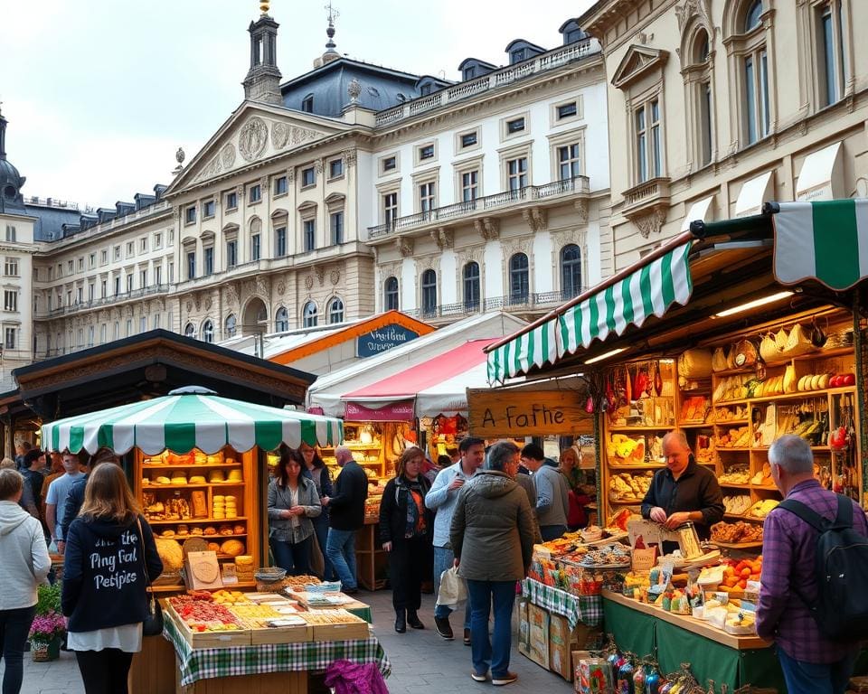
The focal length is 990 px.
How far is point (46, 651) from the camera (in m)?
8.31
